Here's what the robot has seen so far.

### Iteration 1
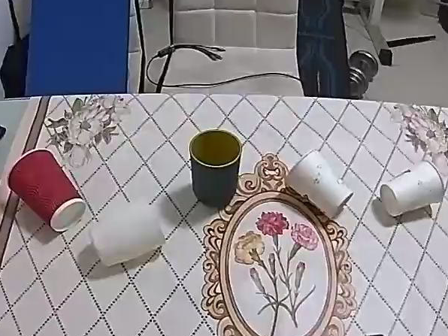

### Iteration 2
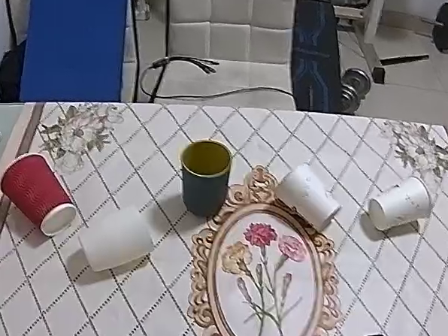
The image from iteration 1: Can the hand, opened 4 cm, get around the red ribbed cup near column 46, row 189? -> No.
